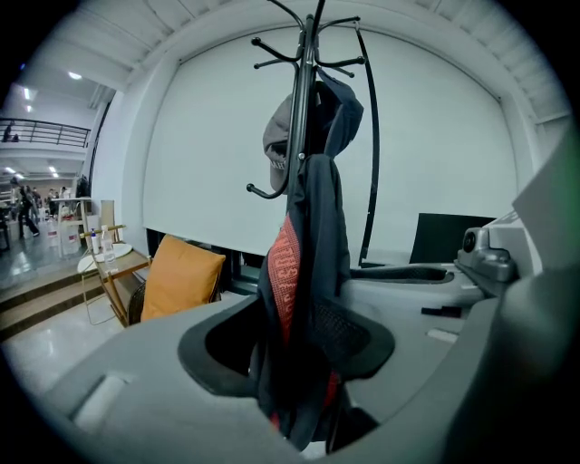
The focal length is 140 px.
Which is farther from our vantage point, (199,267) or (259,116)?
(259,116)

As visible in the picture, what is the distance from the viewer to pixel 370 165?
0.544 metres

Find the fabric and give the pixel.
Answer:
(308, 273)

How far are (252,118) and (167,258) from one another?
0.836 meters

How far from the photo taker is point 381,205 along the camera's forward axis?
21.94 inches

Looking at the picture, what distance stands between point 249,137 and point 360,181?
0.602 m

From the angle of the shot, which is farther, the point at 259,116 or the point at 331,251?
the point at 259,116

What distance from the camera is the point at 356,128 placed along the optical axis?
205 mm

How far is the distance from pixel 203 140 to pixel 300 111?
31.54 inches

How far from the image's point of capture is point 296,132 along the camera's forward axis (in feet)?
0.752

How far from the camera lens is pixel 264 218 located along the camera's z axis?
66.5cm

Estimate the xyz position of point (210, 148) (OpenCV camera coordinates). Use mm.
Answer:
(-471, -491, 681)

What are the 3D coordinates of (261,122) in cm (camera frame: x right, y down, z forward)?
(-14.8, -56.9, 60.8)

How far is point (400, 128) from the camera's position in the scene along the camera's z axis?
0.483 m

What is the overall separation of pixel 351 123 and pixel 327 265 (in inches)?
9.79

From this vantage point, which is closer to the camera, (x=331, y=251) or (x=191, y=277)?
(x=331, y=251)

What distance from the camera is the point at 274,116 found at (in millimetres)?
289

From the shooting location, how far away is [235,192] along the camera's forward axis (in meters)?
0.679
